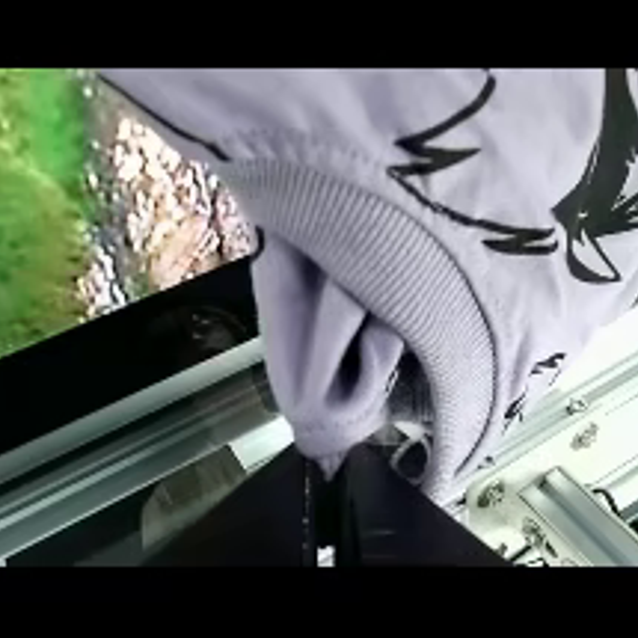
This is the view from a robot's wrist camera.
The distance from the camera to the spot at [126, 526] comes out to 0.30 metres.
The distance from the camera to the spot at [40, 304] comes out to 0.24 metres.
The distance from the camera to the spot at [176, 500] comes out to 0.30 metres.
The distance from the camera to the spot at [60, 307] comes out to 0.25 metres.
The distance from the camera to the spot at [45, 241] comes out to 0.23 metres.
